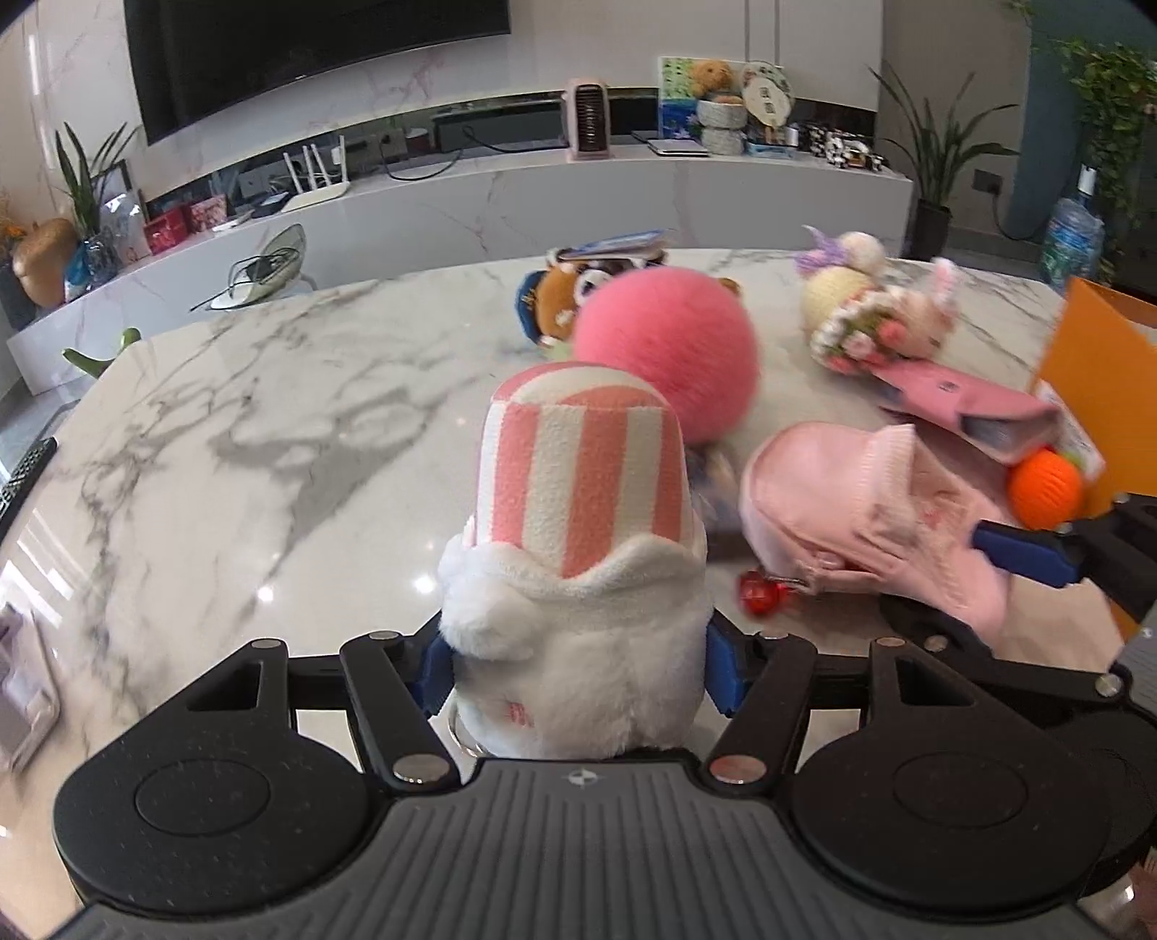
width of the pink-striped hat (cm)	4.7
sensor-to-pink-striped hat distance (cm)	10.9
